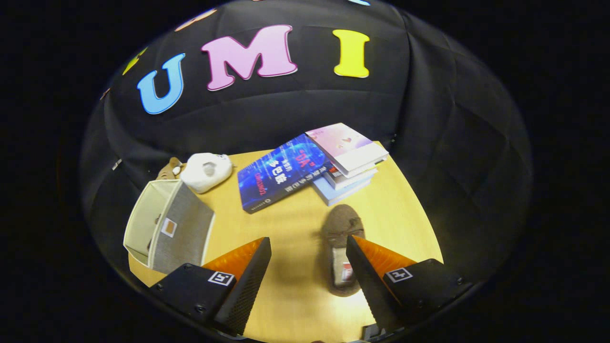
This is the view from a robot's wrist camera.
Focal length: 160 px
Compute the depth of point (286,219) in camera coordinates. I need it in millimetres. 391 millimetres
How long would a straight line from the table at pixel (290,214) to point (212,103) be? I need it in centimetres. 59.7 centimetres
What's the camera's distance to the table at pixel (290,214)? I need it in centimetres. 40.1 centimetres
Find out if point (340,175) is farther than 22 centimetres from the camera yep
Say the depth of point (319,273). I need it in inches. 10.7 inches
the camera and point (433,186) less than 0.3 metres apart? nope
